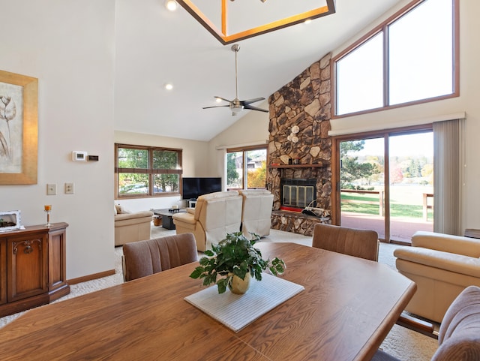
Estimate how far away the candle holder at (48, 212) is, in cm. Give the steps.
Endpoints: (47, 204), (47, 226)
Real size ≈ 22.8 cm
Apparent size = 226 - 204 = 22 px
Focal length ≈ 240 px
Depth = focal length * real size / apparent size = 240 * 22.8 / 22 = 248.7 cm
